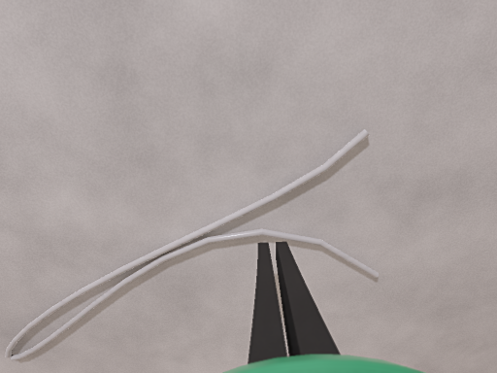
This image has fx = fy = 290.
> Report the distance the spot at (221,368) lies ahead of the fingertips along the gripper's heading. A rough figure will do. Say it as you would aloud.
two centimetres
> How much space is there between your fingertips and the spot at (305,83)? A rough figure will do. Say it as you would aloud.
eight centimetres
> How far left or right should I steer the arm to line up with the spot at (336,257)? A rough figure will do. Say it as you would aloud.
four centimetres to the right
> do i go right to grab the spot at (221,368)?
no
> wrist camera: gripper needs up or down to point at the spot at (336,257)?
down
